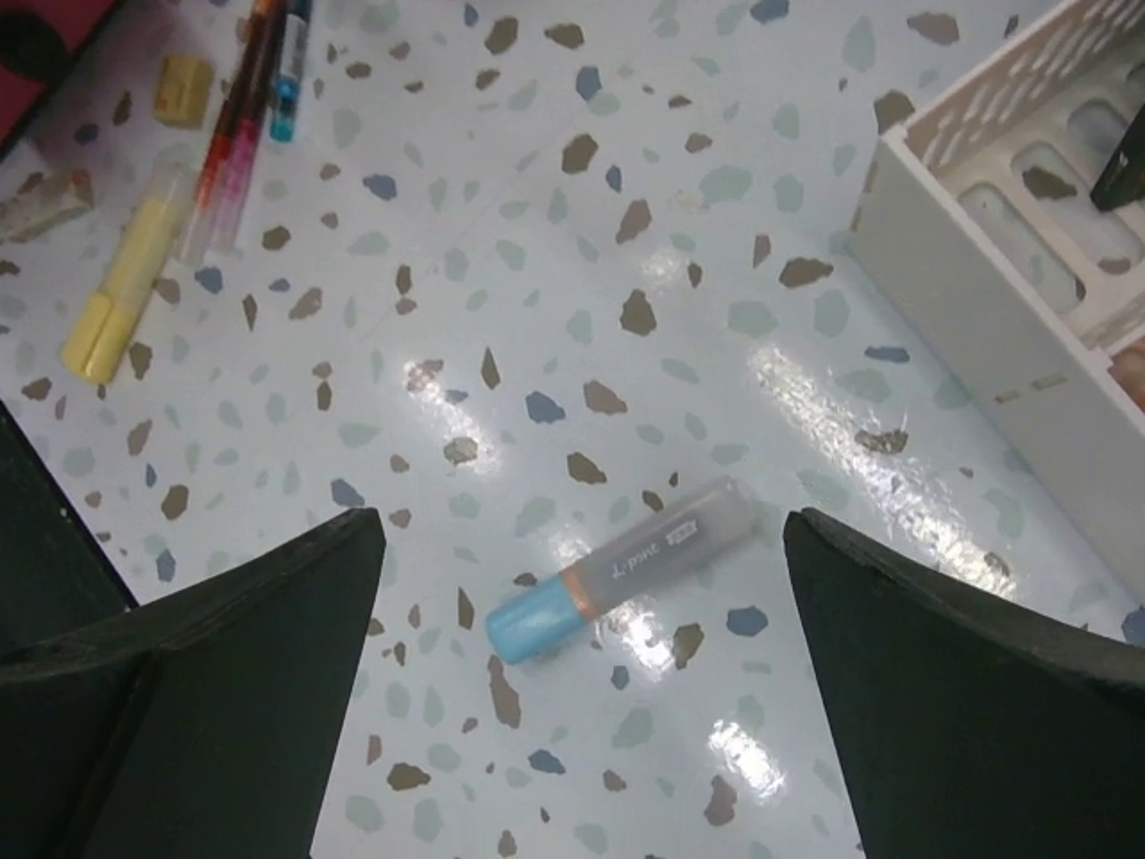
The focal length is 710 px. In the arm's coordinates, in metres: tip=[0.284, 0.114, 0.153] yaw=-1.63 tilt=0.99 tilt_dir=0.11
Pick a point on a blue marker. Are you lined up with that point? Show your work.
Blue marker: pixel (292, 58)
Where the gripper would land if lowered straight down: (665, 516)
Error right in the image ≈ -0.182 m
Error up in the image ≈ 0.223 m
Image right, in the arm's axes = (cos(yaw), sin(yaw)) = (cos(-1.63), sin(-1.63)) = (-0.059, -0.998)
Image up, in the arm's axes = (-sin(yaw), cos(yaw)) = (0.998, -0.059)
Move = error right × image right + error up × image up = -0.182 × (-0.059, -0.998) + 0.223 × (0.998, -0.059) = (0.233, 0.168) m
New position = tip + move = (0.284, 0.114) + (0.233, 0.168) = (0.517, 0.282) m
Length of the move = √(0.233² + 0.168²) = 0.287 m
Lined up (within 0.02 m)? 0.287 ≥ 0.02, so no
